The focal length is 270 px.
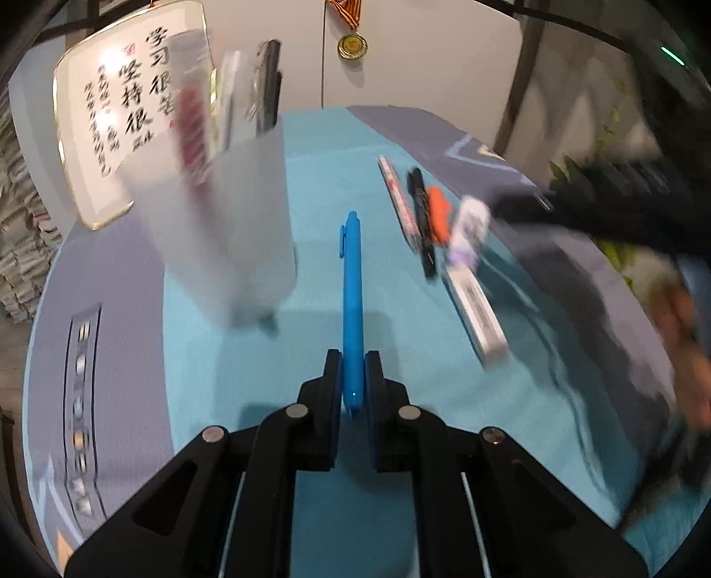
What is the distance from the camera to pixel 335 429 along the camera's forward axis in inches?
3.01

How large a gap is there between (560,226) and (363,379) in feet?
0.401

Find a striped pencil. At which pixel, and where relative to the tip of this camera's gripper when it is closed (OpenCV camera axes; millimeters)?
(398, 200), offset (33, -105, 75)

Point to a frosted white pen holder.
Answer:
(222,222)

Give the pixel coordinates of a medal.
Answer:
(352, 45)

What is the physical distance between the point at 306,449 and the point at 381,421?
24mm

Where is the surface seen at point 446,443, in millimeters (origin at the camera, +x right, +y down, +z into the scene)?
(24, 41, 62)

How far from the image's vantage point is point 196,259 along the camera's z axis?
0.092 meters

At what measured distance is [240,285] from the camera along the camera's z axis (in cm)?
11.5

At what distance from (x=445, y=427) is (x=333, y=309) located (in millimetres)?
95

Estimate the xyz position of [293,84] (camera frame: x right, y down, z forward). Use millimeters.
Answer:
(-133, -432, 442)

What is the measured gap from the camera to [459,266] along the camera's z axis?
16.4 centimetres

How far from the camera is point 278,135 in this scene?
9.0 cm

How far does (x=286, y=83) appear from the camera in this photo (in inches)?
17.14

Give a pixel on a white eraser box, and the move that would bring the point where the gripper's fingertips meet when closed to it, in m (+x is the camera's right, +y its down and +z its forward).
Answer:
(478, 316), offset (0.067, -0.020, 0.009)

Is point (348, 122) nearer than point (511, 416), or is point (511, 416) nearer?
point (511, 416)

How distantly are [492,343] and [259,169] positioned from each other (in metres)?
0.136

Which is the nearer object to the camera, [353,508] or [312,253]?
[353,508]

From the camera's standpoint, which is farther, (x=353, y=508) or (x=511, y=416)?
(x=511, y=416)

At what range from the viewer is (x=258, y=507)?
4.1cm

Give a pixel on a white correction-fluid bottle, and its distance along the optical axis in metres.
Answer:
(467, 236), 0.174 metres

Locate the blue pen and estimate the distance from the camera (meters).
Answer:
(352, 307), 0.138 meters

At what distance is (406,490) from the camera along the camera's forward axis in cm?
9.5
